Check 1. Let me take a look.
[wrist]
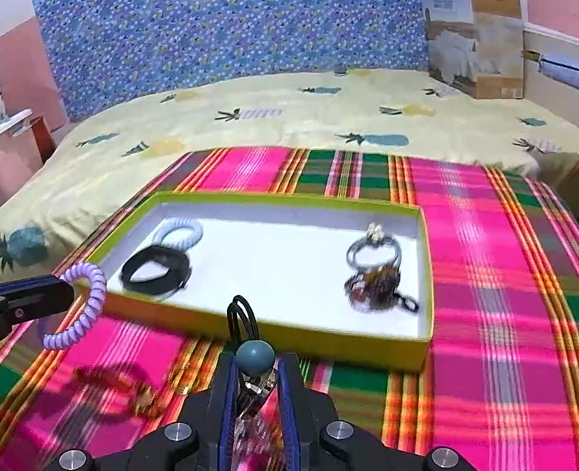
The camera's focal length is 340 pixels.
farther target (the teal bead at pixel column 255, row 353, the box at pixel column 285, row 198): The box
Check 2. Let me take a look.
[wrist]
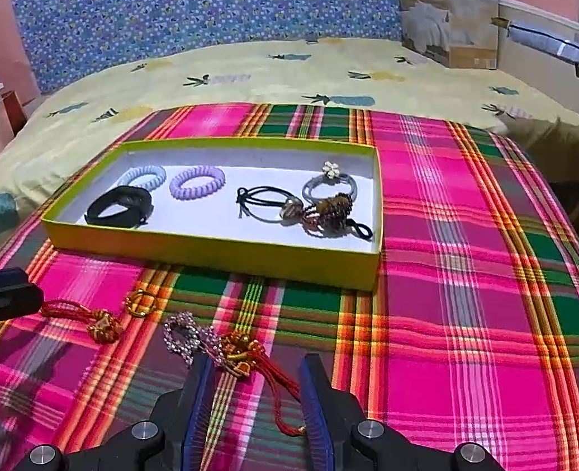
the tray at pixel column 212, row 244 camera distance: 21.8 cm
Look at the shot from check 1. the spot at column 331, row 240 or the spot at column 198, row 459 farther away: The spot at column 331, row 240
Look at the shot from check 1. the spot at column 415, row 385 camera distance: 19.2 cm
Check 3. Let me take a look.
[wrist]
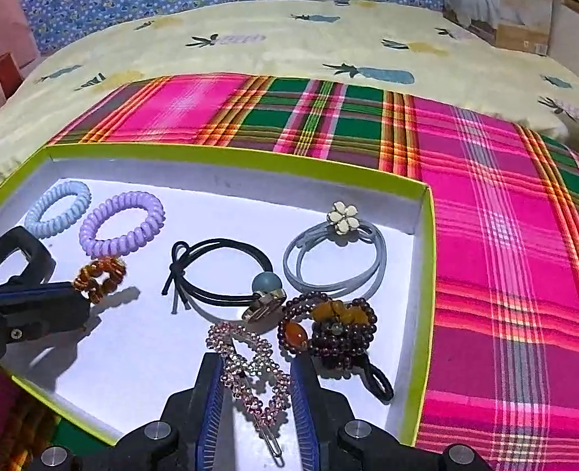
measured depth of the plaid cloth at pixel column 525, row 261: 17.2 cm
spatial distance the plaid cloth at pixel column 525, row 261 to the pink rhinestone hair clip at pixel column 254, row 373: 16.8 cm
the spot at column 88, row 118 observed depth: 31.7 cm
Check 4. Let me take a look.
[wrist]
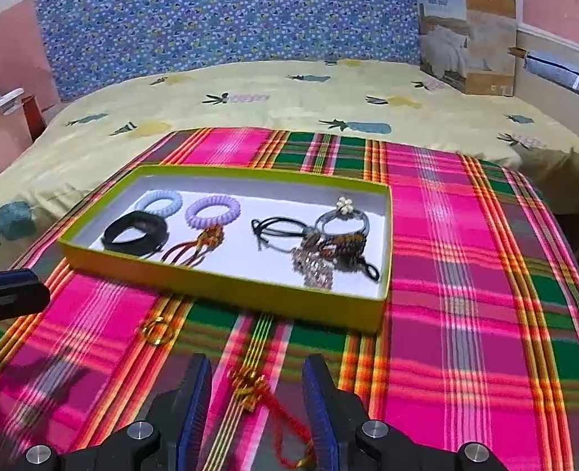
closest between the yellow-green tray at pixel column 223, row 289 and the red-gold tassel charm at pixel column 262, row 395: The red-gold tassel charm
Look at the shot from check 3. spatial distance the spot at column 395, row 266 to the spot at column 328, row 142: 12.3 cm
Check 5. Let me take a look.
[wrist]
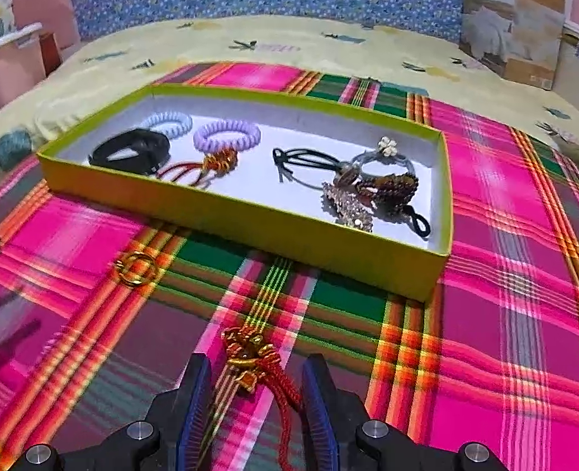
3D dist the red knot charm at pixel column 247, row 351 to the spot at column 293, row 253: 5.8 cm
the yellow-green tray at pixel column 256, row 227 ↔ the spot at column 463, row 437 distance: 13.9 cm
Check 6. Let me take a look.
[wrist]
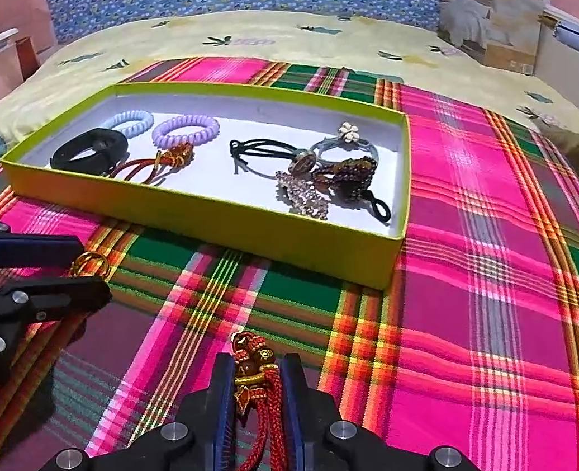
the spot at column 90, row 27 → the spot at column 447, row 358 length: 165.7 cm
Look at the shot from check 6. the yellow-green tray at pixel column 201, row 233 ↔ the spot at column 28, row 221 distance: 13.4 cm
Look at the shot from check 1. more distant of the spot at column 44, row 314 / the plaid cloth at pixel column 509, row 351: The plaid cloth at pixel column 509, row 351
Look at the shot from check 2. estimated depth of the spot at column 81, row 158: 58.5 cm
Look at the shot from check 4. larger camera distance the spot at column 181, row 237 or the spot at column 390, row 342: The spot at column 181, row 237
